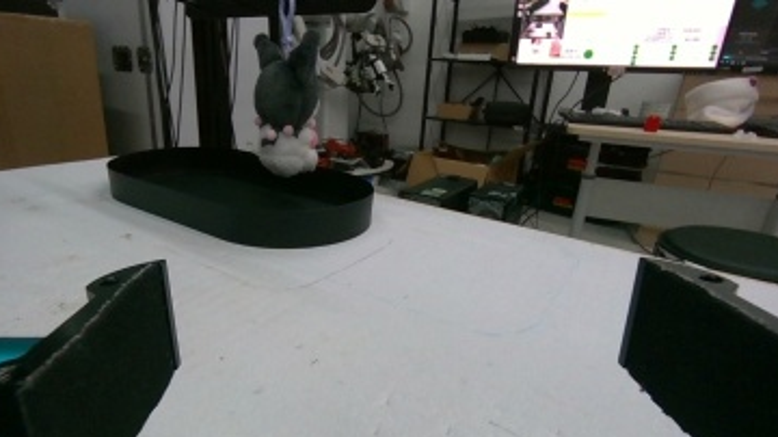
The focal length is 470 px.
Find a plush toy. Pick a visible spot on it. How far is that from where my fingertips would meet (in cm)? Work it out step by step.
Where the fingertips would meet: pixel (384, 286), depth: about 11.2 cm
Plush toy: pixel (286, 96), depth: about 42.4 cm
Ahead = object depth - fingertip depth = 42.4 - 11.2 = 31.2 cm
Right of the fingertips: about -6.4 cm
Down from the fingertips: about -15.3 cm
Straight-line distance = sqrt(ahead^2 + right^2 + down^2) = sqrt(31.2^2 + (-6.4)^2 + (-15.3)^2) = 35.3 cm
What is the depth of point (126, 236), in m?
0.367
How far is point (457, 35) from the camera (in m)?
3.001
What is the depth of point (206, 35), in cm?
118.8
